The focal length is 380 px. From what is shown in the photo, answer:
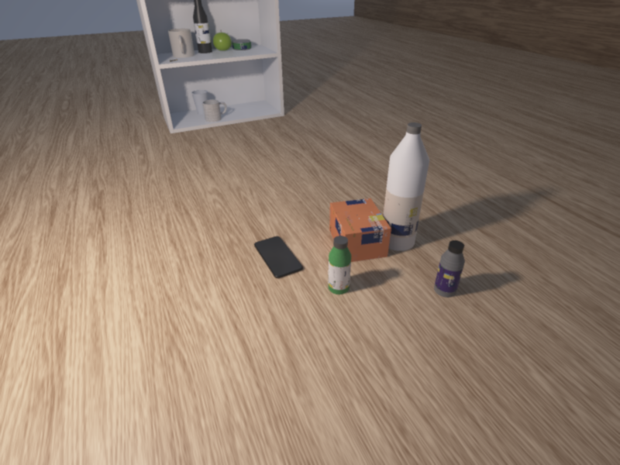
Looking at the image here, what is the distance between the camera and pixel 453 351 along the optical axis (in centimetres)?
72.3

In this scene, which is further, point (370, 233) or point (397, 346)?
point (370, 233)

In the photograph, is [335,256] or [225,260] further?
[225,260]

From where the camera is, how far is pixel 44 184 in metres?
1.289

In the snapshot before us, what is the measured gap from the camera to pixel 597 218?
3.552 feet

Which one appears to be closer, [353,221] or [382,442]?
[382,442]

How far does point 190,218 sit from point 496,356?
83.9 cm

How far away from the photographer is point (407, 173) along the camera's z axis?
0.852m

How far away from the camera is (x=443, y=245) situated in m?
0.991

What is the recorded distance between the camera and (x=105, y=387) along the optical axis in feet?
2.202

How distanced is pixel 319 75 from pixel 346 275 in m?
1.978

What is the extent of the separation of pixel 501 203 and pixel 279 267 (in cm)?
71.5

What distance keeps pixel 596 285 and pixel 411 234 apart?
0.419 m

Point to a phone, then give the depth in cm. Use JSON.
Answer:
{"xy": [278, 256], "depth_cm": 94.7}

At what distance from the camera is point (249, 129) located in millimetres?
1687

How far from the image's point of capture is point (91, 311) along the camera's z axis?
0.816 metres

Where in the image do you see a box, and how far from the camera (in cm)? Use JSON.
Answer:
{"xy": [360, 228], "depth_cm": 90.6}

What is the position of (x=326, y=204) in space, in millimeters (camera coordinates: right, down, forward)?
(50, -83, 1161)

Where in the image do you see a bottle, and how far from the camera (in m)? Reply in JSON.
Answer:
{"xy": [339, 266], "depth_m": 0.802}

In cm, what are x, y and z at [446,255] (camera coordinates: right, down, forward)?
(28.3, 4.7, 79.5)
